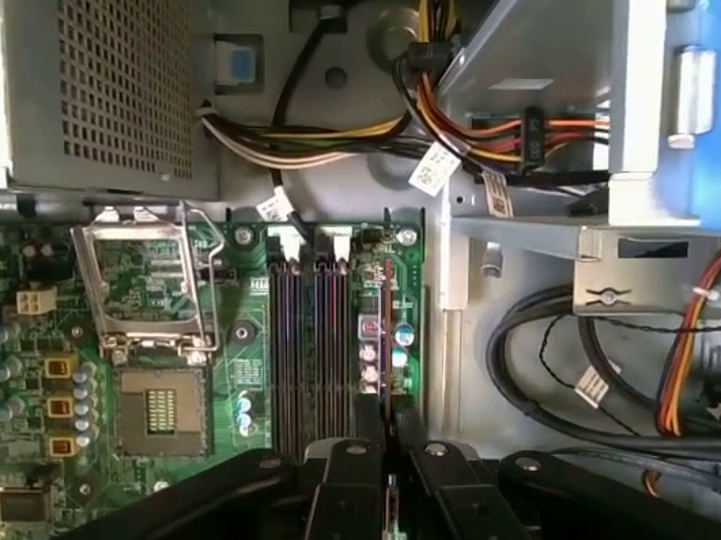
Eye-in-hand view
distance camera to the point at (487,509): 9.1 centimeters
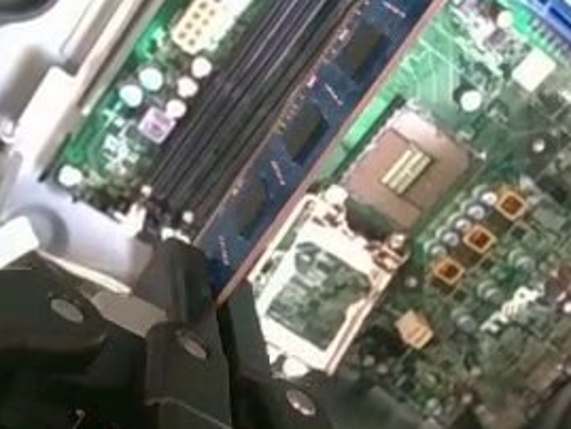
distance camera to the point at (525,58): 34.5 centimeters
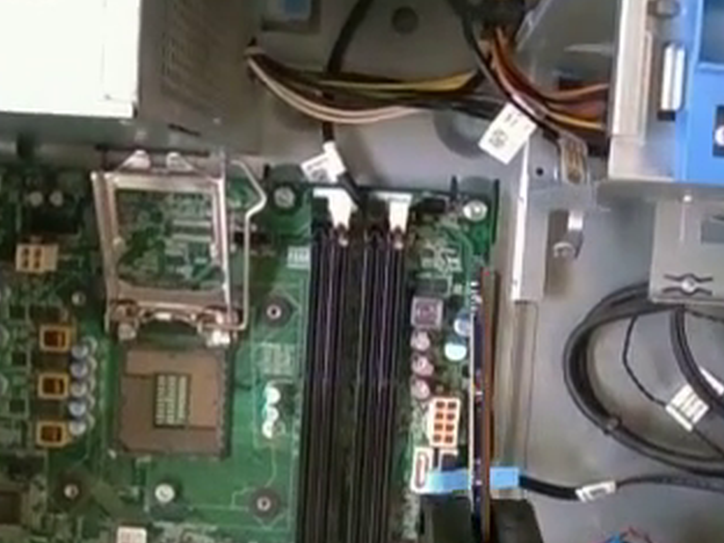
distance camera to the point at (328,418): 34.7 centimeters
